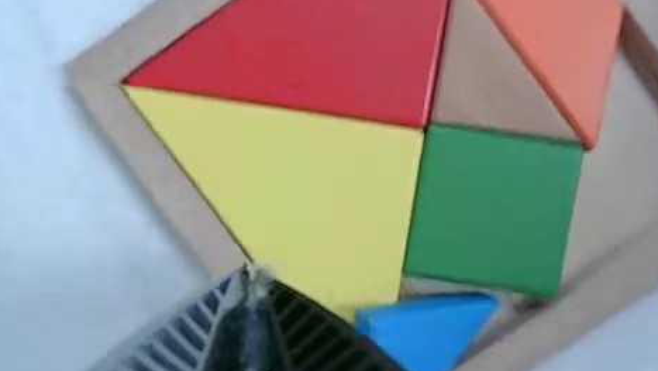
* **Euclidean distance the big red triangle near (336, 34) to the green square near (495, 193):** 4.7 centimetres
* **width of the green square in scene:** 3.2 centimetres
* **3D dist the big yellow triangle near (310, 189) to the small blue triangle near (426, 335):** 3.9 centimetres
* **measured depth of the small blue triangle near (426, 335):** 13.4 centimetres
